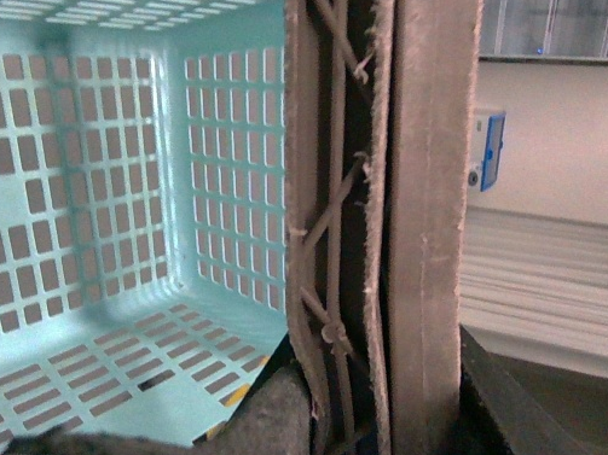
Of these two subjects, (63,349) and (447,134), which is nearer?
(447,134)

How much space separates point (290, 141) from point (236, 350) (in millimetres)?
281

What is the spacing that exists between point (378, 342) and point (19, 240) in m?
0.317

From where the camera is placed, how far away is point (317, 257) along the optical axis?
0.263 feet

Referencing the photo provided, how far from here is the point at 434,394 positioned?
75 mm

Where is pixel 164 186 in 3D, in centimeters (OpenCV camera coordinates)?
(-11.1, -3.3, 39.2)

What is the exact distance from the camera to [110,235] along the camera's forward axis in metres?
0.370

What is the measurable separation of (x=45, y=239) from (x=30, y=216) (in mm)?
19

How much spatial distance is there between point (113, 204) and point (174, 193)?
0.166ft

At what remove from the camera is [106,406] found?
0.967ft

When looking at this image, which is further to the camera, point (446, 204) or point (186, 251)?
point (186, 251)

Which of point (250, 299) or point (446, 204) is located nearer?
point (446, 204)

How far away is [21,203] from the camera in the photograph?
319 millimetres

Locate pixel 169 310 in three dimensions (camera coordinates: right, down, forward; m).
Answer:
(-0.106, 0.066, 0.388)

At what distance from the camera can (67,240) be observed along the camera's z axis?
0.346m

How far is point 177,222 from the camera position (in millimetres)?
405

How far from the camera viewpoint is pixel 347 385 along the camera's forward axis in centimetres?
7.9
